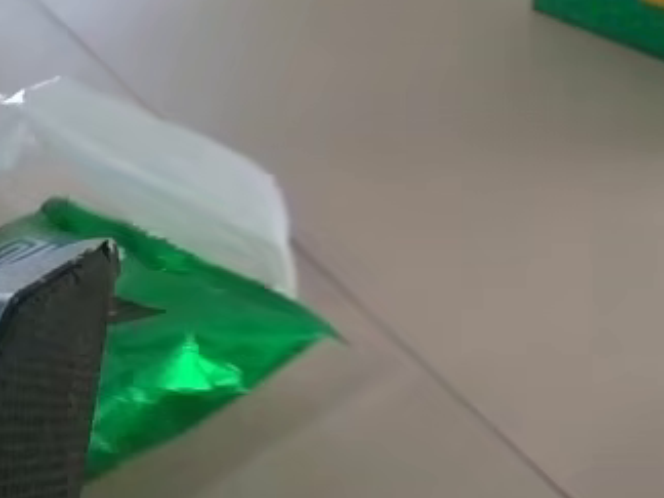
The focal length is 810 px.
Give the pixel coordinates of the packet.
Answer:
[154,357]

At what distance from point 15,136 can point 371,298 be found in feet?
0.370

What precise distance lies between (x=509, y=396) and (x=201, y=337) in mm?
93

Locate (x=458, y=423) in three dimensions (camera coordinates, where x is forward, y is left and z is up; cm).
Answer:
(21.1, -3.2, -4.4)

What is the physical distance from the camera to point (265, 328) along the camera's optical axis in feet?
0.543

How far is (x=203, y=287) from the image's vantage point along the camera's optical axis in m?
0.173

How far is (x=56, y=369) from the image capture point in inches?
3.23

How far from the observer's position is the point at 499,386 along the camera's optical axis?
0.714 ft

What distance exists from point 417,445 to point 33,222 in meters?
0.119

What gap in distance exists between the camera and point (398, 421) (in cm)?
21.3

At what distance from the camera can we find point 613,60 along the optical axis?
38.2 centimetres

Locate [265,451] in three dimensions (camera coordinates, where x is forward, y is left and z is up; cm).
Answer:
(20.8, 1.7, -5.1)

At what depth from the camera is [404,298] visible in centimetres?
24.8

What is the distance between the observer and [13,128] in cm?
21.3

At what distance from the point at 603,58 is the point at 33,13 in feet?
1.070
